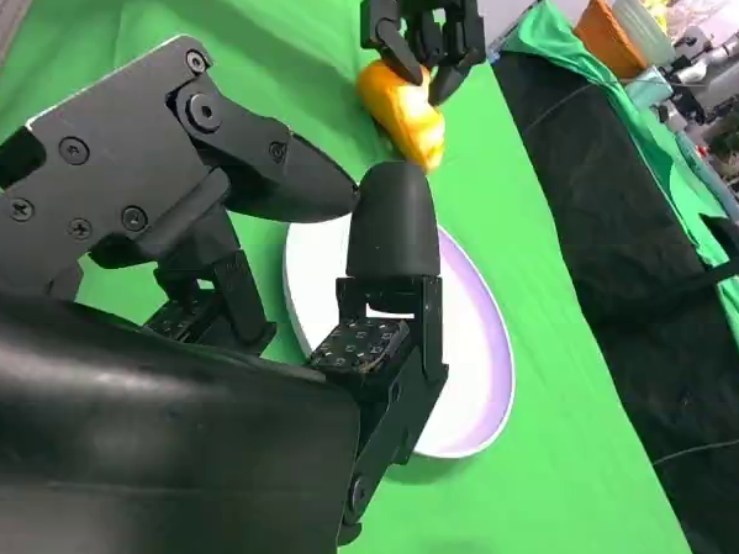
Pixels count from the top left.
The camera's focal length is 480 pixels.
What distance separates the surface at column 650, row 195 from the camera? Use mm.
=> 821 millimetres from the camera.
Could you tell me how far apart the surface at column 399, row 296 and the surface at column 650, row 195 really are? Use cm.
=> Best guess: 85.3 centimetres.
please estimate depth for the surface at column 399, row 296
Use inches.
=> I'd estimate 4.8 inches.
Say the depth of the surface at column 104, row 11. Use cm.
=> That's 29.6 centimetres.
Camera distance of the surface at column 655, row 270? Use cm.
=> Estimated at 78.4 centimetres.
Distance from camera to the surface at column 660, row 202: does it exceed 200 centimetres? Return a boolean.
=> False
